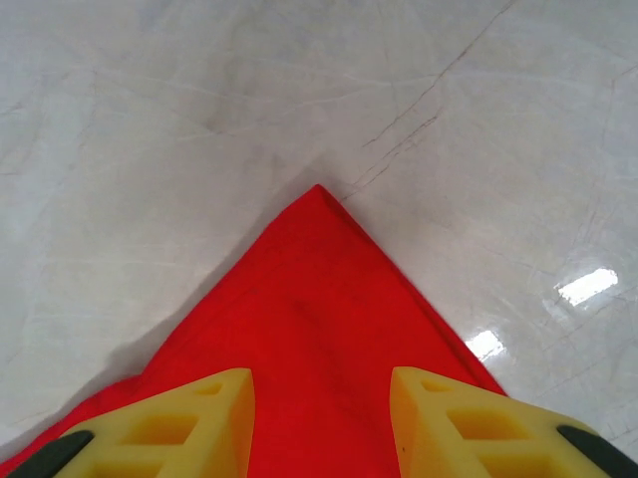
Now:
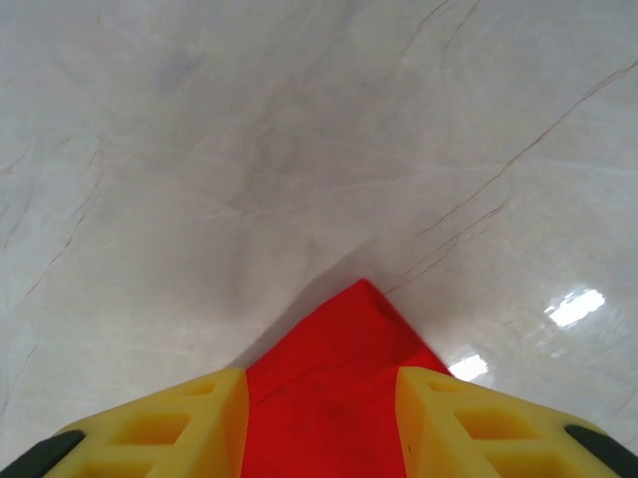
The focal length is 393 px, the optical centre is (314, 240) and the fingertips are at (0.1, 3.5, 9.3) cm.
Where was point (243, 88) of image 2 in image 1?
[211, 20]
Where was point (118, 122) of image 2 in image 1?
[108, 57]
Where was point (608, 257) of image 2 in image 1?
[535, 159]
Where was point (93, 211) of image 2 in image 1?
[90, 138]
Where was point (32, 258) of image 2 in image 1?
[41, 183]
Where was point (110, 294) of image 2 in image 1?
[107, 213]
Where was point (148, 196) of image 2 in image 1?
[136, 122]
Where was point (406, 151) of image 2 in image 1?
[350, 70]
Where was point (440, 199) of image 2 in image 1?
[382, 112]
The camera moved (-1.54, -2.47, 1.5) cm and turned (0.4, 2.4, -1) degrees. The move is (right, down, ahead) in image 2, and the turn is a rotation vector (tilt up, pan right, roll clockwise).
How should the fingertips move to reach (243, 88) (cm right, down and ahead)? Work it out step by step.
In image 1: (211, 20)
Lens distortion: small
With the camera's turn undone = (211, 20) rotated by (-0.4, -2.4, 1) degrees = (198, 19)
Shift in y = 19 - 88 = -69 px
Pixels from centre = 19 - 240 = -221 px
Depth = (focal length · move down - pixels from centre · move ahead) / shift = (393 · (-2.47) - (-221) · 1.5) / (-69) = (-970.71 - (-331.5)) / (-69) = -639.21 / (-69) = 9.3 cm
Right of the camera = (x - centre x) · depth / focal length = (243 - 314) · 9.3 / 393 = -1.7 cm
Down from the camera = (y - centre y) · depth / focal length = (88 - 240) · 9.3 / 393 = -3.6 cm
From the fingertips = (right, down, depth) - fingertips = (-1.7, -3.6, 9.3) - (0.1, 3.5, 9.3) = (-1.8, -7.1, 0.0) cm
If I closed now, would that point be between the fingertips? no
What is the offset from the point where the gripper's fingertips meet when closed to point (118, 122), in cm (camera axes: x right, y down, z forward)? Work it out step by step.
In image 1: (108, 57)
Lens distortion: small
With the camera's turn undone = (108, 57) rotated by (-0.4, -2.4, 1) degrees = (91, 52)
Shift in y = 52 - 122 = -70 px
Pixels from centre = 52 - 240 = -188 px
Depth = (focal length · move down - pixels from centre · move ahead) / shift = (393 · (-2.47) - (-188) · 1.5) / (-70) = (-970.71 - (-282)) / (-70) = -688.71 / (-70) = 9.8 cm
Right of the camera = (x - centre x) · depth / focal length = (118 - 314) · 9.8 / 393 = -4.9 cm
Down from the camera = (y - centre y) · depth / focal length = (122 - 240) · 9.8 / 393 = -2.9 cm
From the fingertips = (right, down, depth) - fingertips = (-4.9, -2.9, 9.8) - (0.1, 3.5, 9.3) = (-5.0, -6.4, 0.5) cm
If I closed now, would that point be between the fingertips? no
